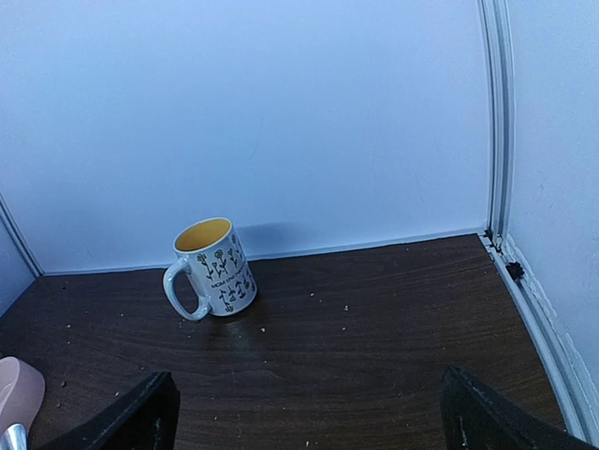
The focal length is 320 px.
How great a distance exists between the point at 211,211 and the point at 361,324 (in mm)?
328

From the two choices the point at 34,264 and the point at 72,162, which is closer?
the point at 72,162

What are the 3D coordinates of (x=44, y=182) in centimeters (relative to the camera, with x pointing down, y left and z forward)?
(-9.7, 62.1, 57.9)

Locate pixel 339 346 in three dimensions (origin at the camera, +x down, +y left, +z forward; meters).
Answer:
(0.143, -0.041, 0.350)

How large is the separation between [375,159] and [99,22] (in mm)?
540

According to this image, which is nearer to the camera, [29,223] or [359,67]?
[359,67]

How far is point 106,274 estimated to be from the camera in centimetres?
61.9

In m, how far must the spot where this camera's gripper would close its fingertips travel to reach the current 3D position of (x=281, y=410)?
0.244

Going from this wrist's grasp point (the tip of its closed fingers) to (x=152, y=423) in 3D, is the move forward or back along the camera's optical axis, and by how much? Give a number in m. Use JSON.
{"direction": "back", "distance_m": 0.018}

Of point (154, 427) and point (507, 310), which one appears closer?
point (154, 427)

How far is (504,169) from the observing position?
1.395 ft

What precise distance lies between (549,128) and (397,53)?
228 millimetres

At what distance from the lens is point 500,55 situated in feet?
1.130

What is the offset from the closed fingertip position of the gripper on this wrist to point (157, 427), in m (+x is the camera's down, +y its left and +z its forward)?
(0.009, 0.047, -0.015)

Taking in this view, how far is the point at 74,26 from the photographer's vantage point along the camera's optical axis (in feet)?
1.329

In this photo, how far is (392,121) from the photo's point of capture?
435 millimetres

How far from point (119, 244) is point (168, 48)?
1.405 ft

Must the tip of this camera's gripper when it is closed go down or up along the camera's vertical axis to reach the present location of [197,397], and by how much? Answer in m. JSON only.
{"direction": "down", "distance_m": 0.148}

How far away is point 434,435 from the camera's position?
0.227 metres

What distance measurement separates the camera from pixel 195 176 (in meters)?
0.521

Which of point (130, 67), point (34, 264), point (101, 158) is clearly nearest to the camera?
point (130, 67)

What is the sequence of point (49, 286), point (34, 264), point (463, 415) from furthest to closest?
point (34, 264), point (49, 286), point (463, 415)

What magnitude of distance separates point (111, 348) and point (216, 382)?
0.214m

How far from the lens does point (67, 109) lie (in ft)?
1.594

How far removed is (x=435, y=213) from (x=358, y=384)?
310mm

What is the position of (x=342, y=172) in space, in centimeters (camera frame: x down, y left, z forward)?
(-7.8, -5.8, 48.2)

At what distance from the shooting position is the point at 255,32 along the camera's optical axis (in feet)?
1.307
